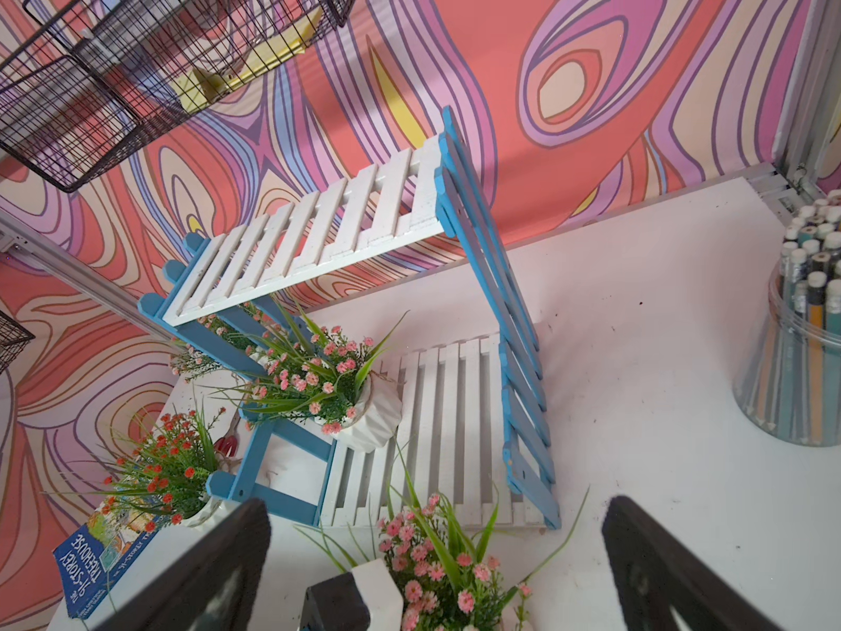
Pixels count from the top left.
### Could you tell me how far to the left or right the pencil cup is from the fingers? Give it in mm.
right: 256

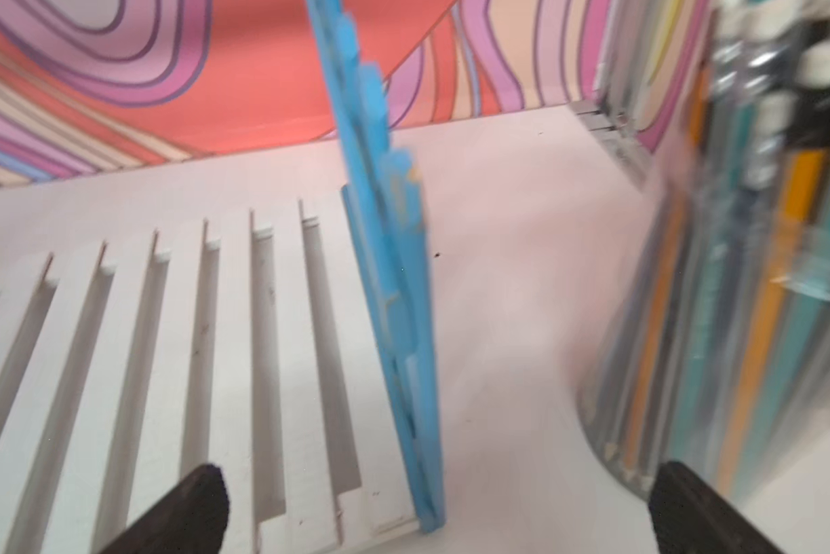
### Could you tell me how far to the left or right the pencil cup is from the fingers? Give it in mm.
right: 84

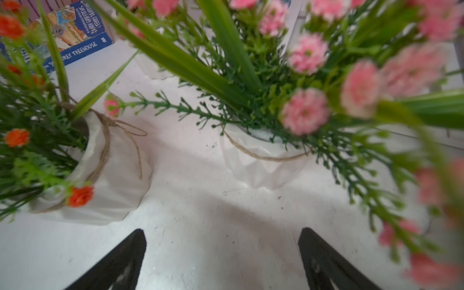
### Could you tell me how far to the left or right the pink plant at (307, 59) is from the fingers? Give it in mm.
right: 25

